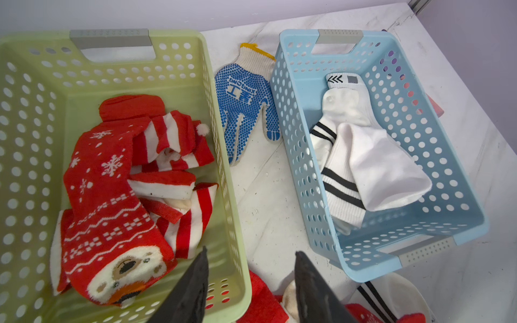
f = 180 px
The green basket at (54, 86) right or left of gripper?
left
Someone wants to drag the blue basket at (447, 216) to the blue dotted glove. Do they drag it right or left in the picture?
left
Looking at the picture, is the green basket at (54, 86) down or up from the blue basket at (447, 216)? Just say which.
up
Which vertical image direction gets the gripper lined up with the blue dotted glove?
up
